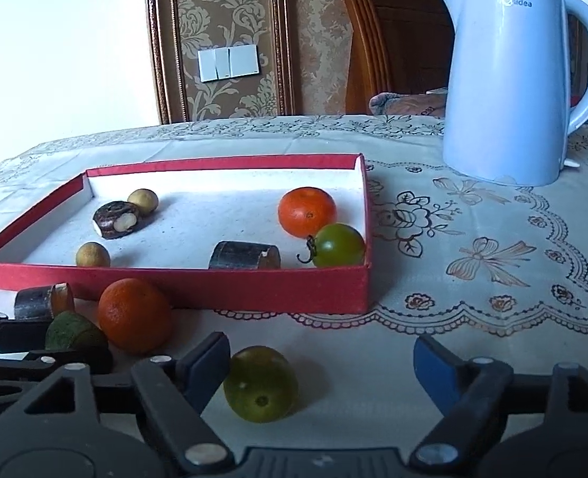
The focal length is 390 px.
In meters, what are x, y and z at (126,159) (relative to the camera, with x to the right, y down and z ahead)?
(-0.258, -0.122, 0.558)

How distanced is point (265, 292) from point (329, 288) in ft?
0.119

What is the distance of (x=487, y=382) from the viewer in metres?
0.077

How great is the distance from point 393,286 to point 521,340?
0.089 meters

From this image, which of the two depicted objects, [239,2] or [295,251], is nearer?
[295,251]

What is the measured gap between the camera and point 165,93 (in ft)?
3.184

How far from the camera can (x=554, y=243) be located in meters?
0.267

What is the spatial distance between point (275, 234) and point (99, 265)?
13.8cm

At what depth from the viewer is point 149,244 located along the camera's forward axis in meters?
0.317

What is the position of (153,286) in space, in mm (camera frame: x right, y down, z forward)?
(-85, 28, 226)

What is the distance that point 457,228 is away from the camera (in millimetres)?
302

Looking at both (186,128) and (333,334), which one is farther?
(186,128)

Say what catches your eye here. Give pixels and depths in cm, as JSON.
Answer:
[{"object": "desk", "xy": [519, 333], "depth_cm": 19.0}, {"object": "green round fruit", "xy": [260, 383], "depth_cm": 14.0}]

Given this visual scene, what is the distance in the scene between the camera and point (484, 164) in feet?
1.274

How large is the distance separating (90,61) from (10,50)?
0.251 metres

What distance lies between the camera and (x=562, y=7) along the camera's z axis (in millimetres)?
298

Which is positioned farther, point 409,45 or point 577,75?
point 577,75

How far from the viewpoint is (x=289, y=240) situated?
0.986 ft
